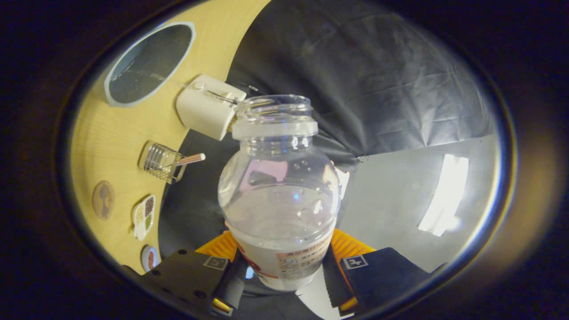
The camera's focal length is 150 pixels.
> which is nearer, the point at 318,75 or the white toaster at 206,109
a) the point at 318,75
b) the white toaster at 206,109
b) the white toaster at 206,109
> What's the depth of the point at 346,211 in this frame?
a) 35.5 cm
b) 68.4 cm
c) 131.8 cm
c) 131.8 cm
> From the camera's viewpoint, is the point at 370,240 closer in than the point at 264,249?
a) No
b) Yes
a) No
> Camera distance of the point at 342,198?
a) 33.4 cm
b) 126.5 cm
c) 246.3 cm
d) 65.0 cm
b) 126.5 cm
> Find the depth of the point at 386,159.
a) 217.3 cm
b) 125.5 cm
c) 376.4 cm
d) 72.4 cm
b) 125.5 cm
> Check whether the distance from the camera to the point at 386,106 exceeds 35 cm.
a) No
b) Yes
b) Yes
